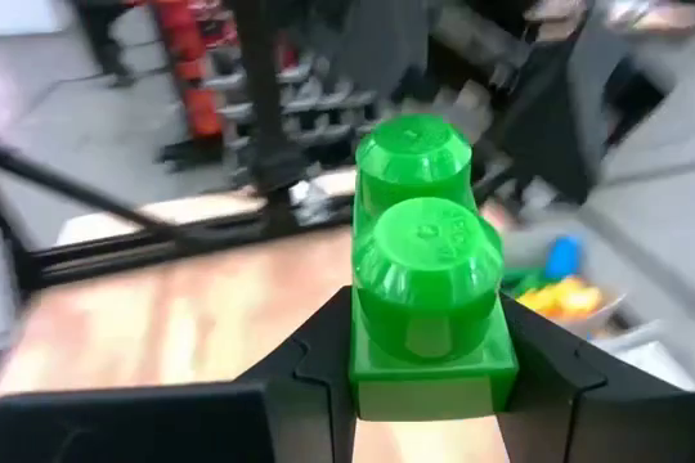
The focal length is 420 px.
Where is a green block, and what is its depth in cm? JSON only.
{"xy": [434, 368], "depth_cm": 7.5}
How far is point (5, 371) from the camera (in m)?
0.484
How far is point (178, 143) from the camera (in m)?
2.606
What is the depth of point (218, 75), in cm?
203.5
